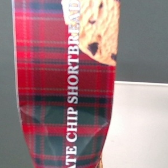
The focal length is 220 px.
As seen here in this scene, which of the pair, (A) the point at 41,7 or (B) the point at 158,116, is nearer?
(A) the point at 41,7

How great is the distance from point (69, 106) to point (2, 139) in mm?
431

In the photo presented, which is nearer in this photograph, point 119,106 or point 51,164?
point 51,164

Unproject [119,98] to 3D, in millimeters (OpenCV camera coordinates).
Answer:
(70, 29, 436)

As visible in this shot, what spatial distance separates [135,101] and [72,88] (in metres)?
0.372

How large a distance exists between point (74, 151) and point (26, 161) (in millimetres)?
434

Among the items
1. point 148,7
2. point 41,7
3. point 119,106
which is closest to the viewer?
point 41,7

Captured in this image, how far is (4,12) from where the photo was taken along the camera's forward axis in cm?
40.9

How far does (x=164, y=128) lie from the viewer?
0.451m

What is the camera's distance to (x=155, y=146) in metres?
0.460

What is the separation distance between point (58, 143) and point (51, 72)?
27 millimetres

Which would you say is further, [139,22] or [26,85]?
[139,22]

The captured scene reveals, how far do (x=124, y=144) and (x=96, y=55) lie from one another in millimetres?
409

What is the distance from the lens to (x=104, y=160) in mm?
468

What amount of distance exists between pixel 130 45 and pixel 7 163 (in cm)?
35.8

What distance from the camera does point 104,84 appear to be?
0.085m

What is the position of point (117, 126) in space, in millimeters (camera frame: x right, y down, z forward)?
(69, 87, 449)

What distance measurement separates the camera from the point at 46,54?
8.2 cm

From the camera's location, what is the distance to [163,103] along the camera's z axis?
1.442ft

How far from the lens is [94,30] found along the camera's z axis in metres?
0.082

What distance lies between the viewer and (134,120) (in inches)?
17.61

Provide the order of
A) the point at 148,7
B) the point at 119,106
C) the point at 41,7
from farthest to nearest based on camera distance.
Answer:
the point at 119,106 > the point at 148,7 > the point at 41,7

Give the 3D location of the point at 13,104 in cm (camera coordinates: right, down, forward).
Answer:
(-14.2, 4.1, 44.8)
